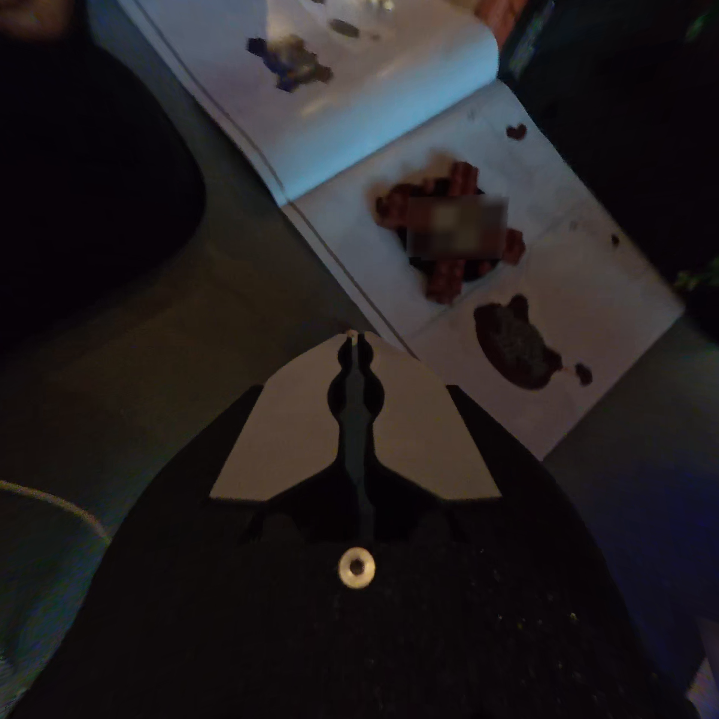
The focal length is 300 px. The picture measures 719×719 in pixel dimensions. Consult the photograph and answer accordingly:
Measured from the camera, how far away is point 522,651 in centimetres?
4.1

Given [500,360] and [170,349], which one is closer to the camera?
[170,349]

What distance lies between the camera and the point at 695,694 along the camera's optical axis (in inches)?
6.15

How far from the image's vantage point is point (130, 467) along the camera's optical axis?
0.445 feet

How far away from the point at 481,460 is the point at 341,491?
94 mm

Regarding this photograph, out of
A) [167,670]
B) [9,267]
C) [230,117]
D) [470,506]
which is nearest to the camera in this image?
[167,670]

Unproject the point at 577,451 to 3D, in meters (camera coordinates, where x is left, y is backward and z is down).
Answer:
(-0.123, -0.170, 0.052)

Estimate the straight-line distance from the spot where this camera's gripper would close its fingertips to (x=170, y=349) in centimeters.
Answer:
9.1

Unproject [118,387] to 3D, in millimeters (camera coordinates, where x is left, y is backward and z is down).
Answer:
(112, -140, 13)

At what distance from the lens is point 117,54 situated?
16.6 centimetres

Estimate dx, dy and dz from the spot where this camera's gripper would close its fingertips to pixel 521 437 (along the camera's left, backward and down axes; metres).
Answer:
(-0.090, -0.023, 0.054)

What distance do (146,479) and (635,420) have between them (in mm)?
263

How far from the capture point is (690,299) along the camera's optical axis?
19.1 centimetres

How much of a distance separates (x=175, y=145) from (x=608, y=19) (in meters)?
0.223

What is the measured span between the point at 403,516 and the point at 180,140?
224 millimetres

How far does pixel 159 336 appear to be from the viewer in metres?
0.146

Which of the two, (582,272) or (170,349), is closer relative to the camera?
(170,349)

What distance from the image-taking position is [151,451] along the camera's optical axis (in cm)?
13.8

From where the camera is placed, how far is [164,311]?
0.148 metres

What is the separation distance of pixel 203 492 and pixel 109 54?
22.3cm

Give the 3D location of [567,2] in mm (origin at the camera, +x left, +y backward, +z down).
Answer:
(-107, -156, -184)

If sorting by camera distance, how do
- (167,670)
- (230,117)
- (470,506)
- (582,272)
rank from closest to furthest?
(167,670)
(470,506)
(230,117)
(582,272)

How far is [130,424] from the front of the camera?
0.138 meters

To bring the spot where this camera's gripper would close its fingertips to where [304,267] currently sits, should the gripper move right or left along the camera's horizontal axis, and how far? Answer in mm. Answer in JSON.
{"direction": "left", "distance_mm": 29}

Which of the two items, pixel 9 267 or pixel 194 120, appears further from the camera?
pixel 194 120

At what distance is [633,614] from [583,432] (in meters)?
0.096

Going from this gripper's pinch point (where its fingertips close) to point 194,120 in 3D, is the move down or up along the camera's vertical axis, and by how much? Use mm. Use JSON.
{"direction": "up", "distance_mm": 122}
